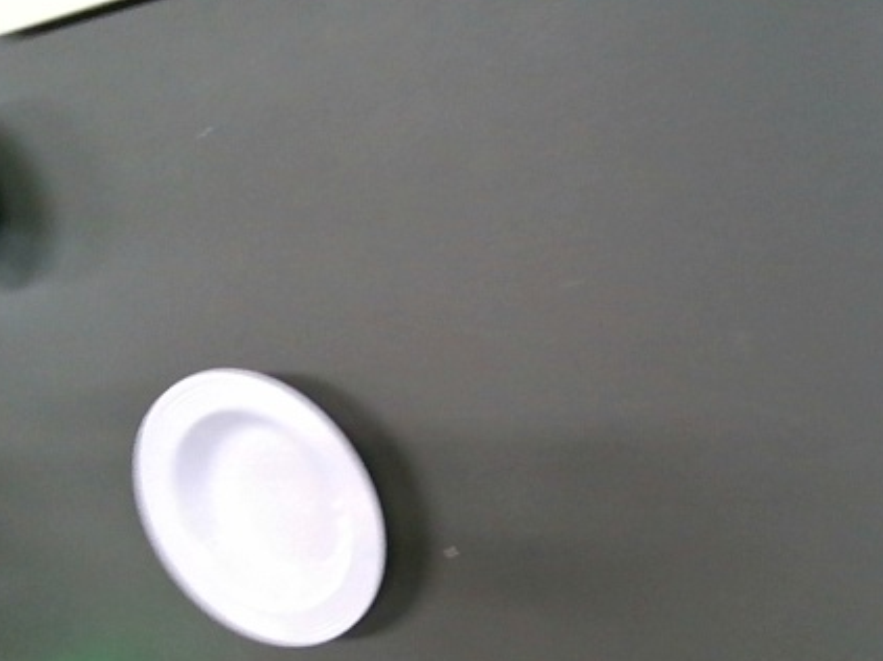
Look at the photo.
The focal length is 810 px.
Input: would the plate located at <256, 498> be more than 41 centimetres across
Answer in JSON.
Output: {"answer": false}
